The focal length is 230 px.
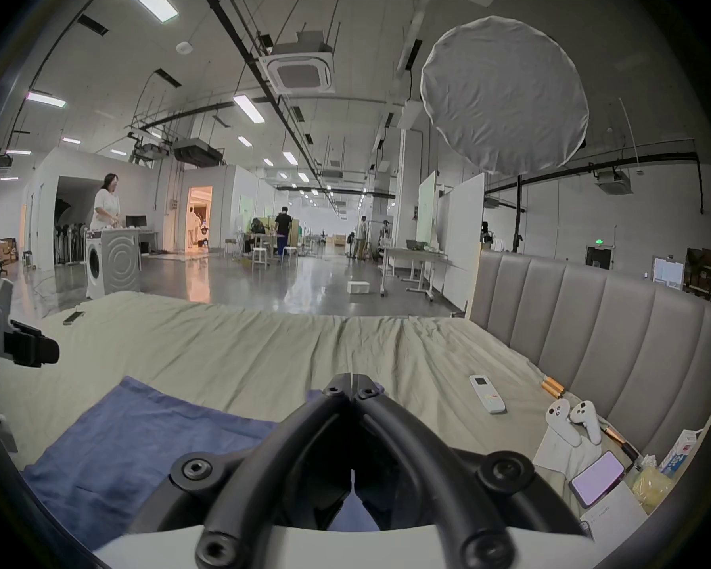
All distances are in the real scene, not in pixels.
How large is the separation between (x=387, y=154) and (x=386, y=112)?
1617mm

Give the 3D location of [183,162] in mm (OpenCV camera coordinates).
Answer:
(-5843, -4118, 5403)

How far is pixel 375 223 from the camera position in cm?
704.6

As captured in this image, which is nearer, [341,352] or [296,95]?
[341,352]

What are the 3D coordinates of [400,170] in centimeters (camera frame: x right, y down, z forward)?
(123.6, -311.8, 559.9)

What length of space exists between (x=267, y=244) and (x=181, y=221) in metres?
3.69

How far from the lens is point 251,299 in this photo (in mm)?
2634

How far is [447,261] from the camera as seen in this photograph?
324.0cm

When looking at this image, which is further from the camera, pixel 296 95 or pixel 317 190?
pixel 317 190

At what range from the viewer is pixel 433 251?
10.953ft

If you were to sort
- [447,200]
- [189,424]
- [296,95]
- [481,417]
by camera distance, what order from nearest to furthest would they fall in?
[189,424]
[481,417]
[447,200]
[296,95]

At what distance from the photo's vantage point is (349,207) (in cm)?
709.2

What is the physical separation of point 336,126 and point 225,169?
3.82 metres

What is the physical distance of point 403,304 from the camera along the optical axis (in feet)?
9.75

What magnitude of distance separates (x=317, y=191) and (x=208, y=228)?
3796mm

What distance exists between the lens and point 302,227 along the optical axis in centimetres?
711.5

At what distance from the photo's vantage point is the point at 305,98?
4.93 metres

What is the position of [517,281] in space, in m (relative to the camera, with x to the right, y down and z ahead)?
(0.594, -0.008, 0.689)

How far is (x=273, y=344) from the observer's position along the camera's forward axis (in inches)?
25.36

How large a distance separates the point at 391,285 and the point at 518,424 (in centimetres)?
385.8

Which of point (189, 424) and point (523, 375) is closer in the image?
point (189, 424)

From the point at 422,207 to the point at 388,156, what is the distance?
11.392 ft

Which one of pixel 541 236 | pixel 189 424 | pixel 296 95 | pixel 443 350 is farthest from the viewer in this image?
pixel 541 236
